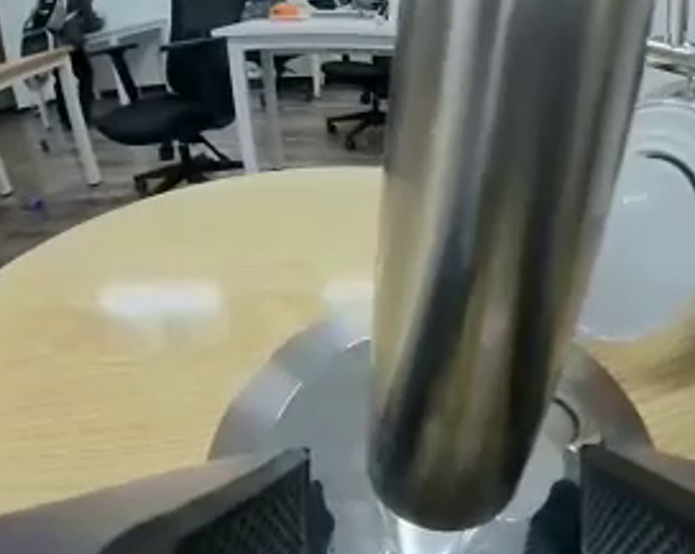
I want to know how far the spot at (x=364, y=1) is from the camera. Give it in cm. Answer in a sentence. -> The spot at (x=364, y=1) has a depth from the camera of 292.5cm.
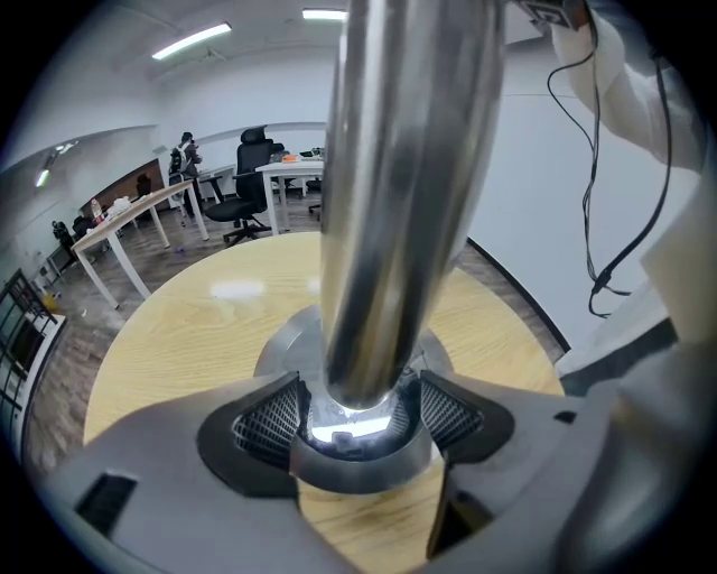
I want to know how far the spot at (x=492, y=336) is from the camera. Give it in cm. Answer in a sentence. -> The spot at (x=492, y=336) has a depth from the camera of 22.0cm.
